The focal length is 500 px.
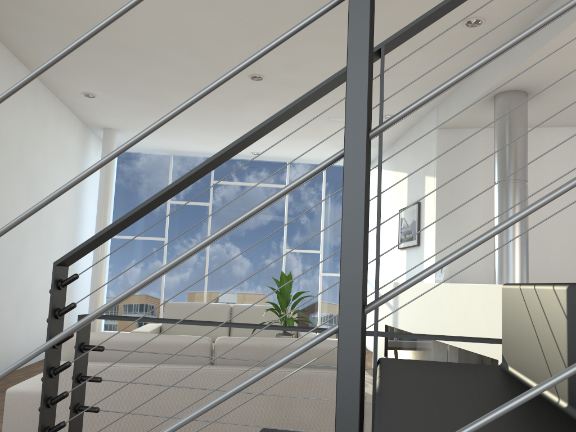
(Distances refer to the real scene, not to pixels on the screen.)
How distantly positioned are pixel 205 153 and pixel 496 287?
15.0ft

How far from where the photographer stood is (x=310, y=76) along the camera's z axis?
3877 millimetres

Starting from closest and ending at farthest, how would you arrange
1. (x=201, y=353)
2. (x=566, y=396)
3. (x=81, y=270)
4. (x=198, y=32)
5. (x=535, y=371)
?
(x=566, y=396)
(x=535, y=371)
(x=201, y=353)
(x=198, y=32)
(x=81, y=270)

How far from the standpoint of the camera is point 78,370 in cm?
125

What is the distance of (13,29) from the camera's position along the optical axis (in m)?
3.33

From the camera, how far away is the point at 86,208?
18.5ft

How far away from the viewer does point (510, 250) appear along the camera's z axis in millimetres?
3358

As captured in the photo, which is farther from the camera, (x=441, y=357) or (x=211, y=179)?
(x=211, y=179)

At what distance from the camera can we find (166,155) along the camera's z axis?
260 inches

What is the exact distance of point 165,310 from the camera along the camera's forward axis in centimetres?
473

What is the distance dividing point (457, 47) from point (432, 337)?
277 centimetres

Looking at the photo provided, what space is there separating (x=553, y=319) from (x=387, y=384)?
0.26 m

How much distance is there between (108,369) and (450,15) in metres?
2.64

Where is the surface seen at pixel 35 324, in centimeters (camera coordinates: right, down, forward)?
(-222, 84, 437)

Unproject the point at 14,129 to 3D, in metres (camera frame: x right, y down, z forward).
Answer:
(-2.08, -0.76, 3.80)

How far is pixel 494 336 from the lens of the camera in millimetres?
2625

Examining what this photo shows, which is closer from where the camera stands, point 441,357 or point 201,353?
point 201,353

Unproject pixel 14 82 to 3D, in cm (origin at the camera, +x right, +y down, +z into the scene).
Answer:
(-206, -110, 375)

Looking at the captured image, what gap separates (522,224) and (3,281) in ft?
12.4

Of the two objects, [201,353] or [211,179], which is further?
[211,179]

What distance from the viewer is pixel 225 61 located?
12.0 feet

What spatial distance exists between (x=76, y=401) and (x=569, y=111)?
13.0 feet

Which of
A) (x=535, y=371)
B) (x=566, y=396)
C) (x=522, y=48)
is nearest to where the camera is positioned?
(x=566, y=396)
